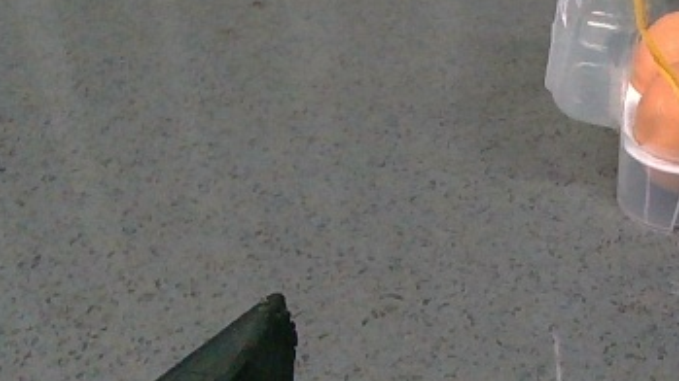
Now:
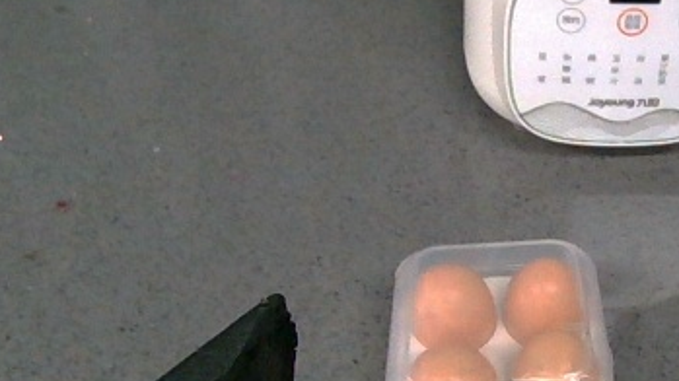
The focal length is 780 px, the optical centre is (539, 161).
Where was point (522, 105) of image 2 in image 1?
out of view
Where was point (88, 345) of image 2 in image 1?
[279, 94]
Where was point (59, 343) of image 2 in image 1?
[250, 90]
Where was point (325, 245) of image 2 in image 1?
[520, 53]
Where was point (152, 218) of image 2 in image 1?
[343, 21]
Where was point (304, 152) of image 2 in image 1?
out of view
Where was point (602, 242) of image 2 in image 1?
out of view
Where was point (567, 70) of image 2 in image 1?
out of view
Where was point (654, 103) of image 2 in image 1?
out of view
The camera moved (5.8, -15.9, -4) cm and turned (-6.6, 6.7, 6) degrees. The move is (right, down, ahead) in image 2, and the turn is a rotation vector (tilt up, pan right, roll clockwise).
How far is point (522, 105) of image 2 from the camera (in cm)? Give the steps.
In image 1: out of view, so can't triangulate
Estimated depth ≈ 50.2 cm
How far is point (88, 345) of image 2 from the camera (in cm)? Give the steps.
In image 1: (279, 94)
Lens distortion: small
Without the rotation = (279, 94) rotated by (6.6, -6.7, -6) degrees = (157, 31)
Disparity in y = 31 − 345 = -314 px
Pixels from centre = 31 − 161 = -130 px
Depth = (focal length × move down − pixels from centre × move ahead) ÷ disparity = (780 × (-15.9) − (-130) × (-4)) ÷ (-314) = (-12402 − 520) ÷ (-314) = -12922 ÷ (-314) = 41.2 cm
